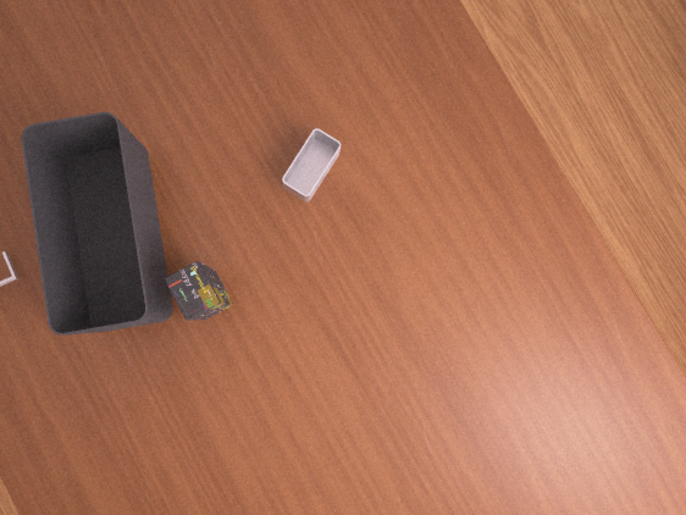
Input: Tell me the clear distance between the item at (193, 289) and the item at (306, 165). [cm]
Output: About 11 cm.
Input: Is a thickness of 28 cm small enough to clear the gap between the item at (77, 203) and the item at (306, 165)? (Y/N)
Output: N.
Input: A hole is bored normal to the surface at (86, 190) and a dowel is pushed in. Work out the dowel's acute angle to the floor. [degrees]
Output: About 90 deg.
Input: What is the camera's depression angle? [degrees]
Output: About 82 deg.
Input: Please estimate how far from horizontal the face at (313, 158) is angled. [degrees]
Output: About 1 deg.
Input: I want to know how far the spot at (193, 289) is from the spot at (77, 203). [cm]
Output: About 19 cm.
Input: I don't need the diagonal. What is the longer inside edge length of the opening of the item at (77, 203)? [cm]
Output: About 18 cm.
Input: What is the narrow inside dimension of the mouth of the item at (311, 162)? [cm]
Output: About 3 cm.
